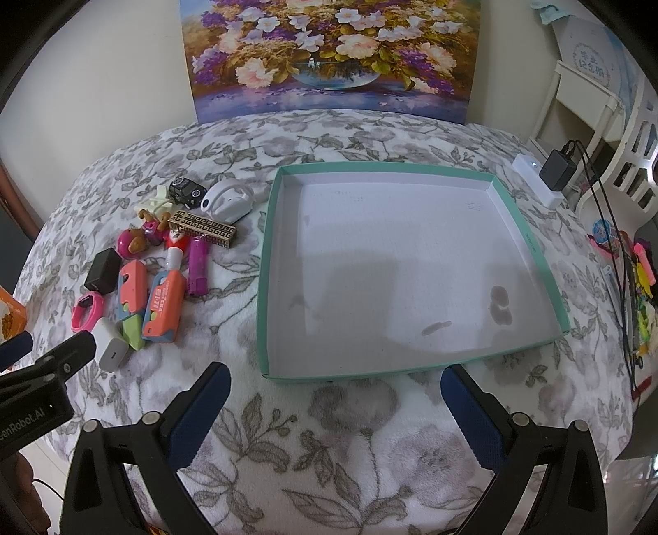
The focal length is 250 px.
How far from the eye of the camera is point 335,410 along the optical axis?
0.581ft

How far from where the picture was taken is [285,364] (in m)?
0.19

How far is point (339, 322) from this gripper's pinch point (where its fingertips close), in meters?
0.08

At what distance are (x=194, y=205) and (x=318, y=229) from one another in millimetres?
172

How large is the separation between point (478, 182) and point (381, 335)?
260 mm

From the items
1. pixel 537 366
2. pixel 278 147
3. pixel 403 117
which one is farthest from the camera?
pixel 403 117

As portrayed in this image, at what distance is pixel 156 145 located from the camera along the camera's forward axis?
40.1cm

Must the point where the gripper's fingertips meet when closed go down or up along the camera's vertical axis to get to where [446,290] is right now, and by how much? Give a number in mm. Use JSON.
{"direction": "up", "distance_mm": 36}

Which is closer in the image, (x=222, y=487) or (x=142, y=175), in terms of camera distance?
(x=222, y=487)

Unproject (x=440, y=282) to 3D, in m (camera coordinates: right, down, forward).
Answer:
(0.102, -0.007, 0.227)

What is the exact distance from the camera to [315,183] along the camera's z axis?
29.0 cm

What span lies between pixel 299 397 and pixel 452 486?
149mm

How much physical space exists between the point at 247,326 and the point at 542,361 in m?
0.29

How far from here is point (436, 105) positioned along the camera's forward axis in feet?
1.28

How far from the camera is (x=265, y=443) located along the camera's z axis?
0.16m

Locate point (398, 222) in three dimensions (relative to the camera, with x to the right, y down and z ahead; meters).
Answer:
(0.071, -0.073, 0.261)

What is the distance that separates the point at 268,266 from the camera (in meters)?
0.22

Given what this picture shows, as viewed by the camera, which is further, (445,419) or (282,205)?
(282,205)

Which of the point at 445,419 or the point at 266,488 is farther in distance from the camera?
the point at 445,419

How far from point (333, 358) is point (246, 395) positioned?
0.08m

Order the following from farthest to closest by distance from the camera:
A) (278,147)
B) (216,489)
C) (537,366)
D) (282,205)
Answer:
(278,147) > (282,205) > (537,366) > (216,489)

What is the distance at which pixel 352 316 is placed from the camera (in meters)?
0.21

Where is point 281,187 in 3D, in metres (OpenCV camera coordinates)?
(-0.060, -0.119, 0.274)

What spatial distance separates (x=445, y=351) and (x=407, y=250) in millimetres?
106

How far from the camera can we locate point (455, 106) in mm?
383

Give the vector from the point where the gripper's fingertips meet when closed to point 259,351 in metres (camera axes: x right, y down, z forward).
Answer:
(-0.054, 0.007, 0.042)

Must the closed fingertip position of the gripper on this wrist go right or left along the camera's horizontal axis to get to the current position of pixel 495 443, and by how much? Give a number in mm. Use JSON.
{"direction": "right", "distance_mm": 50}
